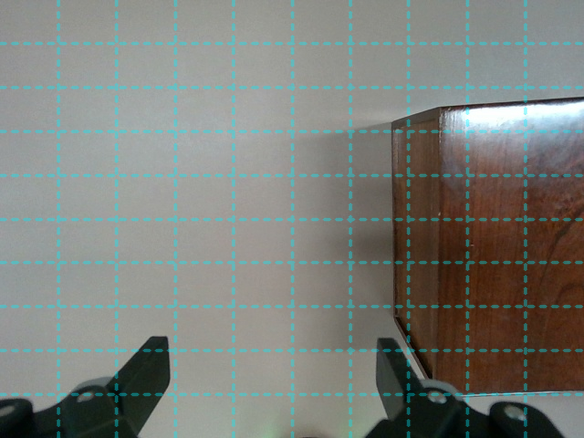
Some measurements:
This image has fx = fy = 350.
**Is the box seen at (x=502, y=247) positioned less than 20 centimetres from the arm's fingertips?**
no

